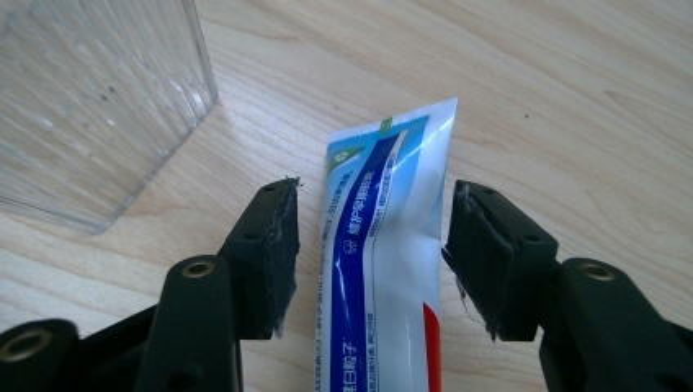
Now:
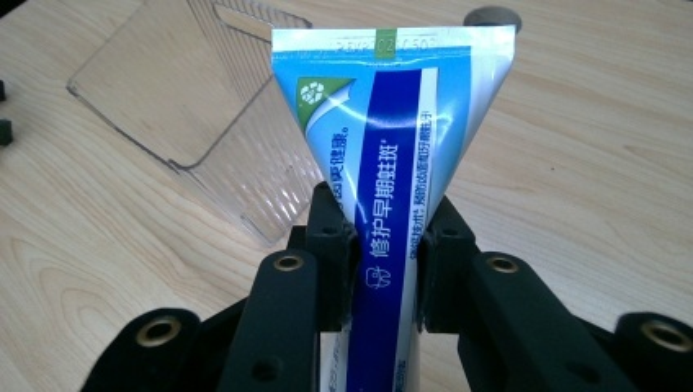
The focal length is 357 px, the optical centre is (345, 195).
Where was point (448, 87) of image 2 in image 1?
moved
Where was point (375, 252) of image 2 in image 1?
moved
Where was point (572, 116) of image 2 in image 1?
[549, 46]
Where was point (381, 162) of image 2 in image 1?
moved
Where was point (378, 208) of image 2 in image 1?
moved
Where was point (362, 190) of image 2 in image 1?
moved
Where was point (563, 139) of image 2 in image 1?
[538, 76]
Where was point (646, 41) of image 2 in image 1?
out of view
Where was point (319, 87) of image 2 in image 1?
moved
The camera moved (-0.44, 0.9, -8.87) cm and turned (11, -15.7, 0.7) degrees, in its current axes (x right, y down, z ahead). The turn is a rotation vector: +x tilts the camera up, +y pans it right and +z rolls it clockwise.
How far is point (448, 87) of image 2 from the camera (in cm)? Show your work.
Same point in image 1: it moved, so can't triangulate
Depth ≈ 7.2 cm
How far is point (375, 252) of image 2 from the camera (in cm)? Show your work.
Same point in image 1: it moved, so can't triangulate
Depth ≈ 7.7 cm
